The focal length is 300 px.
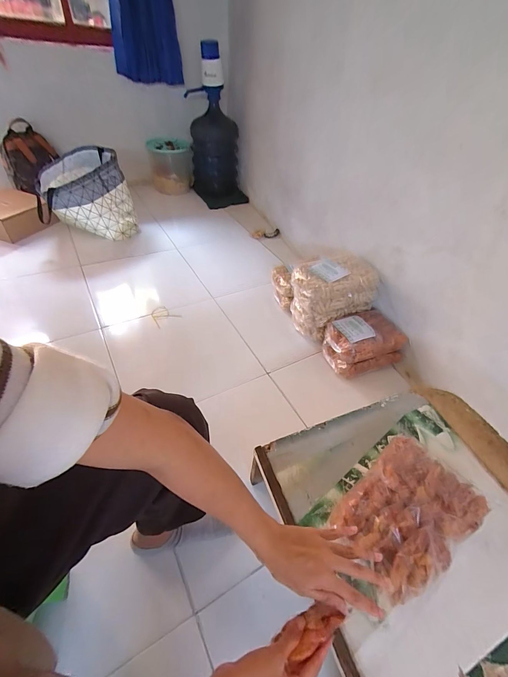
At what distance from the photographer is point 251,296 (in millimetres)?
1198

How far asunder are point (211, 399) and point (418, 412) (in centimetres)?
51.8

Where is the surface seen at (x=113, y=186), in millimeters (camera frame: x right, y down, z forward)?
(-603, -649, 1288)

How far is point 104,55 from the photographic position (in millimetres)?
1448

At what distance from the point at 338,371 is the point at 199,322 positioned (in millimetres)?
505

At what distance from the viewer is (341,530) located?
16.95 inches

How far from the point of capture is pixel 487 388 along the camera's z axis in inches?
28.05

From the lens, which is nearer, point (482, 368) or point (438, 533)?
point (438, 533)

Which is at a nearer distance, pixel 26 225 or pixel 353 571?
pixel 353 571

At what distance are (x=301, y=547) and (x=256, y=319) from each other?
0.907m

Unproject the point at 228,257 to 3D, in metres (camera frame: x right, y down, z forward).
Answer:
(-0.134, -0.424, 1.578)

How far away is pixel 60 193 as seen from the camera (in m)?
1.162

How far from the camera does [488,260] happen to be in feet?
2.164

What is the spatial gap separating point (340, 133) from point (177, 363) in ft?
3.270

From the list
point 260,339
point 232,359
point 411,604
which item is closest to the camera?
point 411,604

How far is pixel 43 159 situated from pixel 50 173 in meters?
0.274

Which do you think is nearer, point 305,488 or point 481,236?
point 305,488

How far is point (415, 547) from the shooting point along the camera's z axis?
17.23 inches

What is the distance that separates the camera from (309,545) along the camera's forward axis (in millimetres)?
389

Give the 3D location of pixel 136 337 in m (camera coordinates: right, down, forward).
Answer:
(-0.403, -0.002, 1.029)

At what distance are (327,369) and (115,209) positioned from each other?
1123 mm

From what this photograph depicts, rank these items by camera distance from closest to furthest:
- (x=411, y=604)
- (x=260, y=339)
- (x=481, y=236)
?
(x=411, y=604)
(x=481, y=236)
(x=260, y=339)

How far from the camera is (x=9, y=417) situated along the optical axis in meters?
0.177
